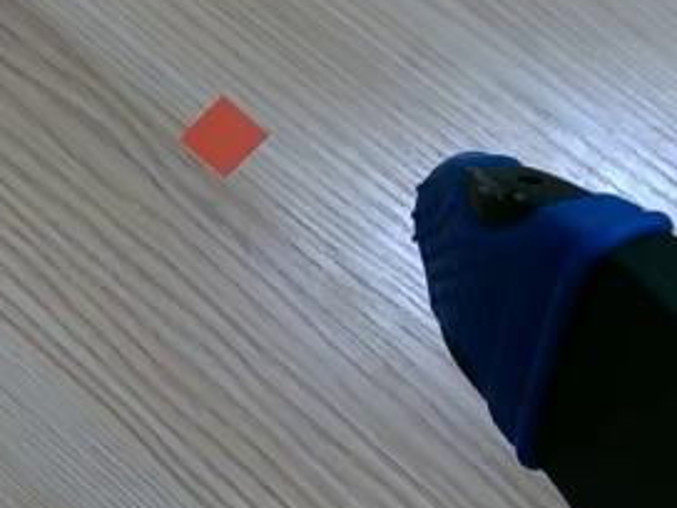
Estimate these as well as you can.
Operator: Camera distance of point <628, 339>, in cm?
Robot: 9.3 cm
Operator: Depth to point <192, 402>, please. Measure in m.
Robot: 0.281 m
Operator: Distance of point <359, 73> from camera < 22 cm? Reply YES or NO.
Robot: NO
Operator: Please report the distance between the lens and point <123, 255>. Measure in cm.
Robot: 28.6 cm
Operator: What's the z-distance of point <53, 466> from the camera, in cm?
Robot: 26.8 cm
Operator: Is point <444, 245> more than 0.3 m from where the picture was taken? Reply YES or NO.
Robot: NO
